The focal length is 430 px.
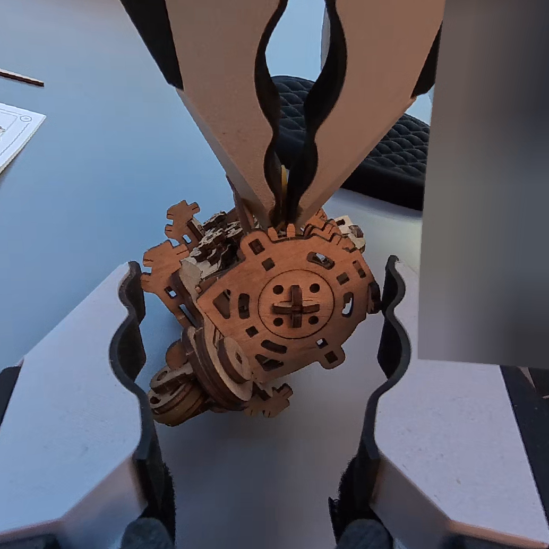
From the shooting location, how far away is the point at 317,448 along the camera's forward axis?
7.07 inches

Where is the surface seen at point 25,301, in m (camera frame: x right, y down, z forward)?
(-0.110, 0.013, 0.186)

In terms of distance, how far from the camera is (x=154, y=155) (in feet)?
0.93

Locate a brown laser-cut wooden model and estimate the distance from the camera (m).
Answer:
(275, 308), 0.131 m

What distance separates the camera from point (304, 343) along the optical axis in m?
0.14

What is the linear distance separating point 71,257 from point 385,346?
0.546 feet

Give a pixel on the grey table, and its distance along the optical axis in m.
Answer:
(65,20), 0.373 m

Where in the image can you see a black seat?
(379, 147)

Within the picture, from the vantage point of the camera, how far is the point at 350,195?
1.061ft

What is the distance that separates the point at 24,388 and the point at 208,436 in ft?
0.33

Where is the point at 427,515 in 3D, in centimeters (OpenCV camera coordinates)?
(2.3, 3.6, 6.2)

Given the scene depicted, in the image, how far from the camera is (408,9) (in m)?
0.10

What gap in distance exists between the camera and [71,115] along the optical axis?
287mm

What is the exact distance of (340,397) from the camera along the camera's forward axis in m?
0.20

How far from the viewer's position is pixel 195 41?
0.325 ft
